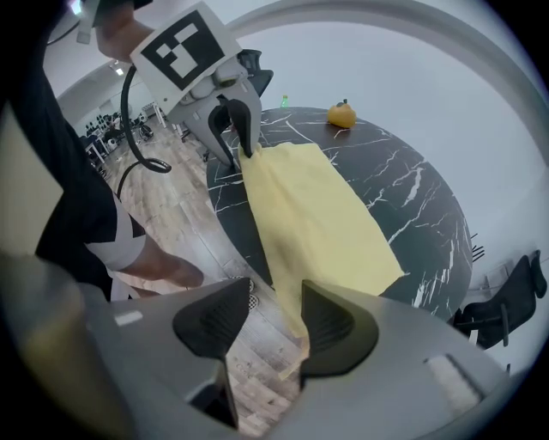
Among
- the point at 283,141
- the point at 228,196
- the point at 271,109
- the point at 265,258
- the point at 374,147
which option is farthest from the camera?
the point at 271,109

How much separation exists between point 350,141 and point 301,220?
308mm

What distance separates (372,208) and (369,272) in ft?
0.31

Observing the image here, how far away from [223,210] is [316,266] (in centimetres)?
12.4

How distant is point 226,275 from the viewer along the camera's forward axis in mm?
753

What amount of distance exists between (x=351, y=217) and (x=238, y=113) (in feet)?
0.67

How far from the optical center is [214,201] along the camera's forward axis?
0.16m

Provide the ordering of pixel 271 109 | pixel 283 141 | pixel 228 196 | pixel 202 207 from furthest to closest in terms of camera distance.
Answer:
1. pixel 202 207
2. pixel 271 109
3. pixel 283 141
4. pixel 228 196

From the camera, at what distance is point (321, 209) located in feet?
0.46

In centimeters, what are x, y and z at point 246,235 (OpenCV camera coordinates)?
(-3.3, 2.0, 13.8)

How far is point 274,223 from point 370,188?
0.18 m

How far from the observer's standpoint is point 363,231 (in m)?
0.13

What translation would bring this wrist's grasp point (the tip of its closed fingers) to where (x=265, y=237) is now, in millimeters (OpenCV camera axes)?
(-5, -32, 25)

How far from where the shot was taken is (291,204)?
14.2cm

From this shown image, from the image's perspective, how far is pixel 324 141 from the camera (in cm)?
27.3

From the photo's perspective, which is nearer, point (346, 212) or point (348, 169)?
point (346, 212)

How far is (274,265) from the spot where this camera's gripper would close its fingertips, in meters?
0.01

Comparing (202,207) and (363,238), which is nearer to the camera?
(363,238)

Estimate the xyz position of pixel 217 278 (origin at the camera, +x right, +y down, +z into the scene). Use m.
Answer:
(-0.380, 0.394, 0.735)

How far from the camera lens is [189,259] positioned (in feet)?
2.56

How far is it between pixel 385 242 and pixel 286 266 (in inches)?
5.11

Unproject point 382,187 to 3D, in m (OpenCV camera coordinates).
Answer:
(0.188, -0.052, 0.191)

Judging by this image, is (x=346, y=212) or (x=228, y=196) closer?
(x=346, y=212)

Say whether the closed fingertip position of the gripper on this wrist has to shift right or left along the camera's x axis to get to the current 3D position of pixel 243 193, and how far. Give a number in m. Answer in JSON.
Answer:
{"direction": "left", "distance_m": 0.039}

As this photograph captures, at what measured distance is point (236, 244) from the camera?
13.1 centimetres

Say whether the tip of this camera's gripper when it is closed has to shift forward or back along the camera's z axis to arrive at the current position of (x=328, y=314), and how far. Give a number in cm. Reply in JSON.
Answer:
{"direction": "back", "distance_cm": 4.5}

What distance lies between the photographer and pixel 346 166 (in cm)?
21.8
